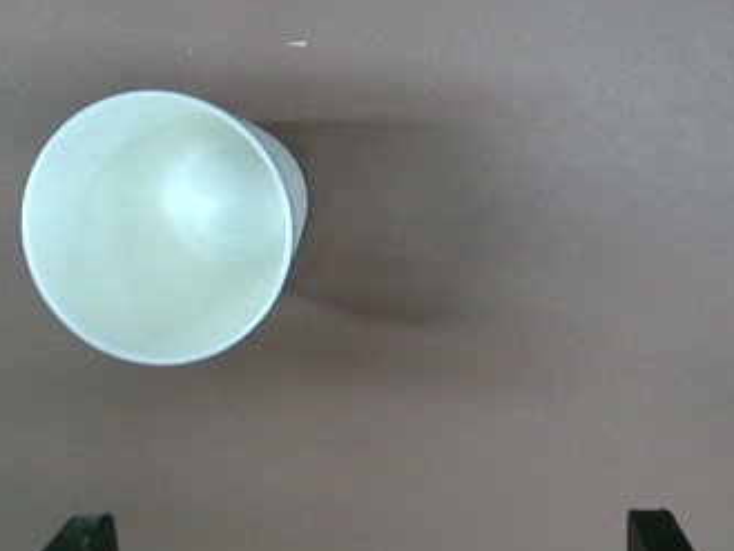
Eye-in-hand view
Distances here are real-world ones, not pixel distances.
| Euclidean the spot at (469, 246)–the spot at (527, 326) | 37 mm |
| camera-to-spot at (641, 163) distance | 302 mm |
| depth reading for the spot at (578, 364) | 317 mm |
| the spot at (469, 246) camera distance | 314 mm |
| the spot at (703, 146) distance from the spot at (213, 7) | 183 mm |
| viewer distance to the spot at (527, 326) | 317 mm |
